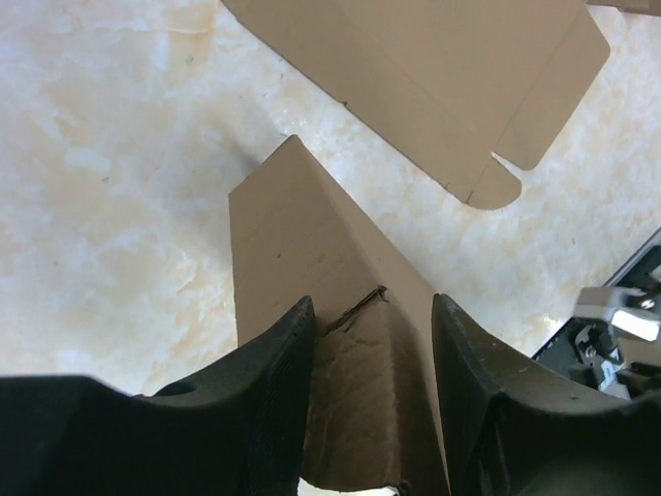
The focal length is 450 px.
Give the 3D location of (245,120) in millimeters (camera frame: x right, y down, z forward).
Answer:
(-63, -96, 345)

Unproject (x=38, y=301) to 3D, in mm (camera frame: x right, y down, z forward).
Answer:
(-192, 35, 315)

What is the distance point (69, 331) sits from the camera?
0.325 meters

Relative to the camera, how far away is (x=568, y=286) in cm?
51.2

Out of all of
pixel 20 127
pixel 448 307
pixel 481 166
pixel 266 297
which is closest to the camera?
pixel 448 307

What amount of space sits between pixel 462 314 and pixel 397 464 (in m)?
0.043

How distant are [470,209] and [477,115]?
0.301 feet

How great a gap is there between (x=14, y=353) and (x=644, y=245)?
2.239ft

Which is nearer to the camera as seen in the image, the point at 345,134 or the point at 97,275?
the point at 97,275

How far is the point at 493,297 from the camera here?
468mm

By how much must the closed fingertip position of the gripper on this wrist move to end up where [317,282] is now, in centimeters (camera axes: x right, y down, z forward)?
(-2.0, -0.6, 1.9)

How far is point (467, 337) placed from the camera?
0.102 metres

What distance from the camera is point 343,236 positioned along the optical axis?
0.177m

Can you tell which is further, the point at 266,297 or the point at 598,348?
the point at 598,348

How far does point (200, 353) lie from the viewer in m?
0.361

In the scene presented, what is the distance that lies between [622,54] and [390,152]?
0.336 meters

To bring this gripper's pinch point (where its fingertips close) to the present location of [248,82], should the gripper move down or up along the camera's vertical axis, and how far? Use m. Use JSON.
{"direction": "up", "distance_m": 0.144}

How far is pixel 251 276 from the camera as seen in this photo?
0.211 meters

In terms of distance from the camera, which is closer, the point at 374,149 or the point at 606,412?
the point at 606,412

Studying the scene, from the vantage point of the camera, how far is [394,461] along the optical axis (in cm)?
10.0

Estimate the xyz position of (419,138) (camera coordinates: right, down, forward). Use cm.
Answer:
(8.2, -10.0, 40.1)

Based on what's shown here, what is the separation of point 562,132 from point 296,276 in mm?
420

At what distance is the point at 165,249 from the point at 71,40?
145 mm

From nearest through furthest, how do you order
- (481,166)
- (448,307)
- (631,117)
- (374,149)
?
(448,307), (374,149), (481,166), (631,117)

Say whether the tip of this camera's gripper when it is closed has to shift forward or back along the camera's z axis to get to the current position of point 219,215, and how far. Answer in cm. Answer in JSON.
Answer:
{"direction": "forward", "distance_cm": 20.1}

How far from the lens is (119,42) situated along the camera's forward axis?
0.308m

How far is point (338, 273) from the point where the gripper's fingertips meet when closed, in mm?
22
